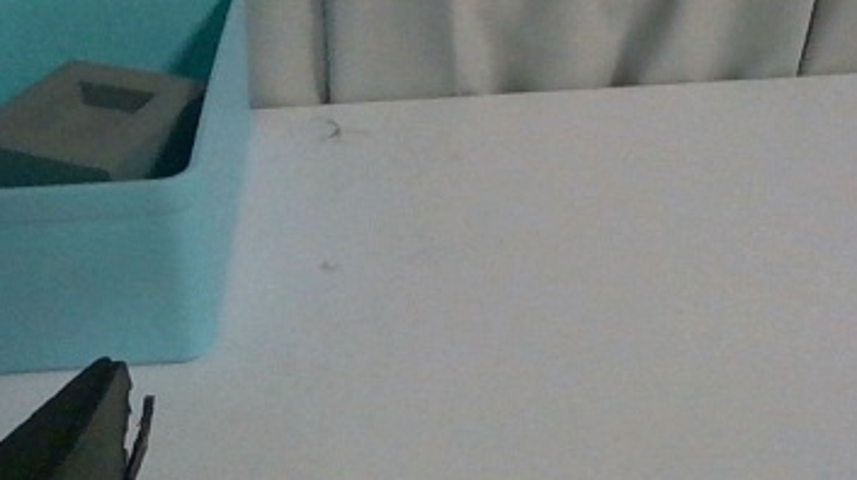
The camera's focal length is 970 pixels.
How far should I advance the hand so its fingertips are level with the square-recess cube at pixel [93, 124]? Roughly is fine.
Roughly 33 centimetres.
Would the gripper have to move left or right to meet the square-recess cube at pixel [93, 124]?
Left.
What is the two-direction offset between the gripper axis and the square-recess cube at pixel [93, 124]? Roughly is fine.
Left by 16 centimetres / down by 15 centimetres.
